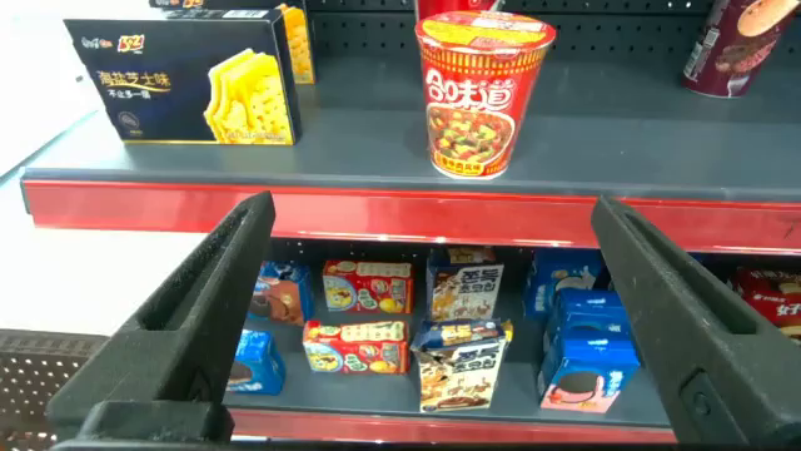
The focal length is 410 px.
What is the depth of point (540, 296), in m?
0.638
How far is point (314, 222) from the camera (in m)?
0.333
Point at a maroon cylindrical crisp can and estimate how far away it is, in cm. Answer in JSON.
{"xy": [746, 23], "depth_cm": 40.5}
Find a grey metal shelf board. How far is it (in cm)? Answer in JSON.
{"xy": [323, 393], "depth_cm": 61.5}
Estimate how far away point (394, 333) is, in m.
0.590
